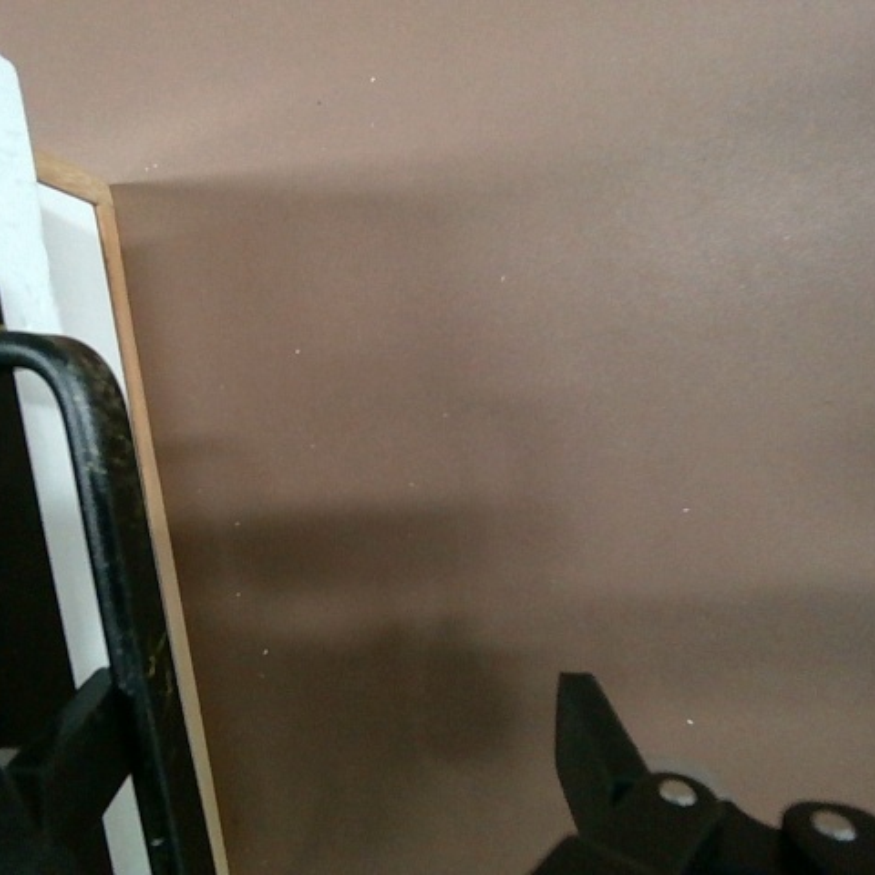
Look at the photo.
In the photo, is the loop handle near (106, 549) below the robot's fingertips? No.
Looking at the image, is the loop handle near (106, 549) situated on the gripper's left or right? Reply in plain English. In the photo, the loop handle near (106, 549) is found to the left of the gripper.
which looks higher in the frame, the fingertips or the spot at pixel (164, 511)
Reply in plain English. In the frame, the spot at pixel (164, 511) appears higher than the fingertips.
